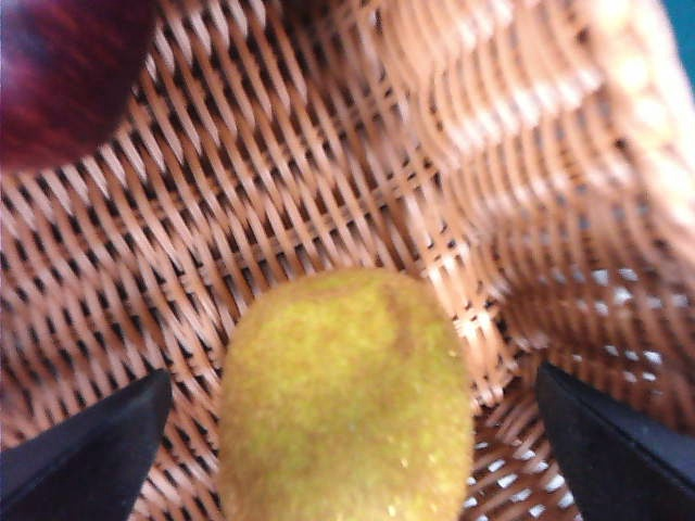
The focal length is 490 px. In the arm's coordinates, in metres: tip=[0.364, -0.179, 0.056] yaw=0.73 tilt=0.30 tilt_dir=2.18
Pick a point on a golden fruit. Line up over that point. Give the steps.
Golden fruit: pixel (345, 404)
Spot straight below the gripper: (359, 379)
Error right in the image ≈ -0.004 m
Error up in the image ≈ 0.003 m
Image right, in the arm's axes = (cos(yaw), sin(yaw)) = (cos(0.73), sin(0.73)) = (0.745, 0.667)
Image up, in the arm's axes = (-sin(yaw), cos(yaw)) = (-0.667, 0.745)
Move = error right · image right + error up · image up = -0.004 · (0.745, 0.667) + 0.003 · (-0.667, 0.745) = (-0.005, 0.000) m
New position = tip + move = (0.364, -0.179) + (-0.005, 0.000) = (0.359, -0.179) m
Length of the move = √((-0.005)² + 0.000²) = 0.005 m
Lined up before the move (within 0.02 m)? 0.005 < 0.02, so yes
